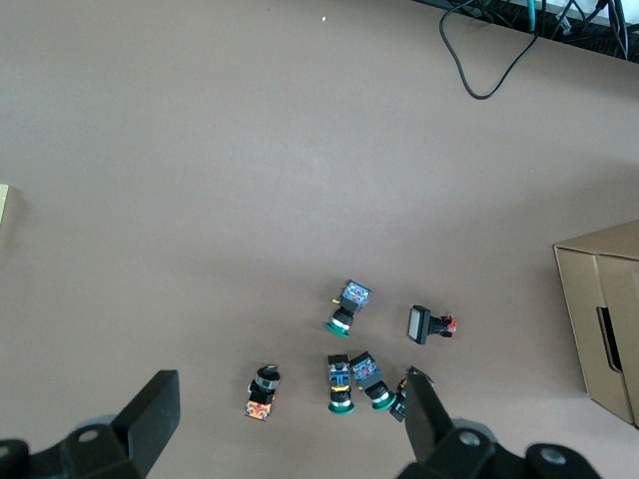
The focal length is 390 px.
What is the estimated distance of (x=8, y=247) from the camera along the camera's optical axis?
22.12 inches

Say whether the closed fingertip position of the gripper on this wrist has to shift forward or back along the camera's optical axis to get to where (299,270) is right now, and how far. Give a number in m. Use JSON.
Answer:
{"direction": "forward", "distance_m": 0.405}

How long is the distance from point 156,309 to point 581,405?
66.3cm

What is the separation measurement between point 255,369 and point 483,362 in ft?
1.133

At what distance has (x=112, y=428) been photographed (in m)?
0.113

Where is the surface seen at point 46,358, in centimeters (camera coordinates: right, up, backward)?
(-41.4, -17.7, -57.4)

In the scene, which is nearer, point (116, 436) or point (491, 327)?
point (116, 436)

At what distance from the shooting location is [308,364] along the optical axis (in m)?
0.579

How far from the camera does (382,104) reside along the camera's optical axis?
0.553 m

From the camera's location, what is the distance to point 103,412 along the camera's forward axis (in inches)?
22.88

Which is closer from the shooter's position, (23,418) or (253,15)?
(253,15)

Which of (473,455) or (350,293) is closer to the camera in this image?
(473,455)

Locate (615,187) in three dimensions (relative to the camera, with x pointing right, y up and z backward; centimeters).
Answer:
(43.3, 8.0, -56.4)

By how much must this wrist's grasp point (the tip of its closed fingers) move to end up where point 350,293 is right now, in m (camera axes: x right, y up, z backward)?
(0.051, -0.014, -0.380)

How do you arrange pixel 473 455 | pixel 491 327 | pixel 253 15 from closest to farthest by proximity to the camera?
pixel 473 455
pixel 253 15
pixel 491 327

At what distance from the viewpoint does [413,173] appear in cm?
56.1

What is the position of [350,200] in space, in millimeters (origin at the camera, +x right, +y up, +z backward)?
(42, 60, -562)

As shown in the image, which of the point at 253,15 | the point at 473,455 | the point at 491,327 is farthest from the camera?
the point at 491,327

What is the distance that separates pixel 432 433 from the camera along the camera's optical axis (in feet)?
0.375

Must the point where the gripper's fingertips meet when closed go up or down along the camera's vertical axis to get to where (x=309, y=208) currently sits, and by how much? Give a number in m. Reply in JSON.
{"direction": "up", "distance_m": 0.108}

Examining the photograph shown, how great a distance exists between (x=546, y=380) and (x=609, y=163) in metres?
0.338

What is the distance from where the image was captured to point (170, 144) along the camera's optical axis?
1.817ft

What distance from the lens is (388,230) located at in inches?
22.28

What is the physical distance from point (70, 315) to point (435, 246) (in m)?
0.552

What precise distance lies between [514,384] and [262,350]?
38.7 cm

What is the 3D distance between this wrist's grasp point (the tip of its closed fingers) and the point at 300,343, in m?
0.423

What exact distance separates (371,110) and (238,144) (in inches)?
7.80
